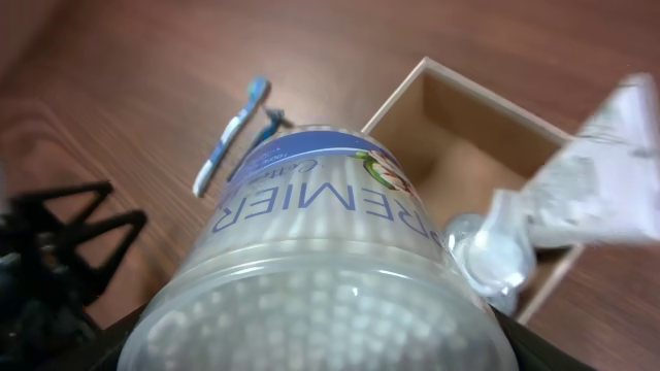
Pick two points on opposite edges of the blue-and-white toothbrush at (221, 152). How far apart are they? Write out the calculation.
Physical size: about 18.6 cm
Endpoints: (196, 196), (265, 78)
Size in pixels = sqrt((265 - 196)^2 + (196 - 78)^2) = 137 px
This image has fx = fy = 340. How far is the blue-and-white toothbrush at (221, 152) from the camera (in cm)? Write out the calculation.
Distance = focal length * physical size / size in pixels = 340 * 18.6 / 137 = 46.2 cm
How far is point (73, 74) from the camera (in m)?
0.586
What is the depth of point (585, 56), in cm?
36.7
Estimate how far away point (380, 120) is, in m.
0.307
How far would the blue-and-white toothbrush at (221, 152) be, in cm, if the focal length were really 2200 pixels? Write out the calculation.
Distance = focal length * physical size / size in pixels = 2200 * 18.6 / 137 = 298.7 cm
